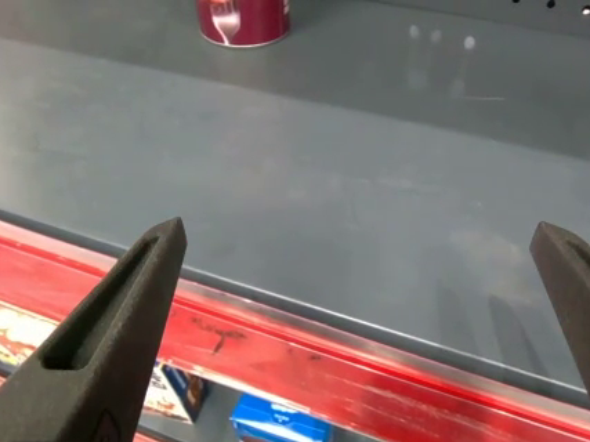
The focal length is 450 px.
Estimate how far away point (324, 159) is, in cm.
26.8
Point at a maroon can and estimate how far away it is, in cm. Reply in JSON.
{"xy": [241, 21], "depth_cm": 34.1}
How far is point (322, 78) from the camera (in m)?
0.325
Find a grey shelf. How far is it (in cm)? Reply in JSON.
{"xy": [444, 152], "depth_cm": 27.6}
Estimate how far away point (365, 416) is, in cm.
20.4
